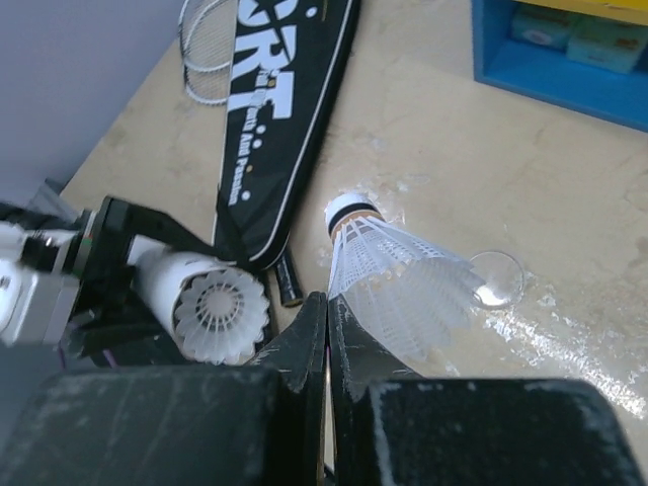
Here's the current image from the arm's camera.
which one closer to camera, point (370,341) or point (17,266)? Reply in plain English.
Answer: Of point (17,266) and point (370,341), the one nearer the lens is point (370,341).
which one closer to camera, point (134,47) or point (372,50)? Reply in plain English.
Answer: Of point (372,50) and point (134,47), the one nearer the lens is point (372,50).
which one closer to camera, point (34,370) or point (10,233)? Reply in plain English.
Answer: Of point (10,233) and point (34,370), the one nearer the lens is point (10,233).
Checking: how far is point (10,301) from point (370,341)? Reply in plain English.
Answer: The actual distance between point (10,301) and point (370,341) is close to 8.3 in.
Calculate the distance from point (17,266) to point (134,47). Reply in plain English.
Answer: Measured point to point, point (17,266) and point (134,47) are 25.7 in apart.
Checking: how far is point (10,301) from my camera right now? Reply in plain English.
Answer: Along the camera's viewing axis, point (10,301) is 8.1 in out.
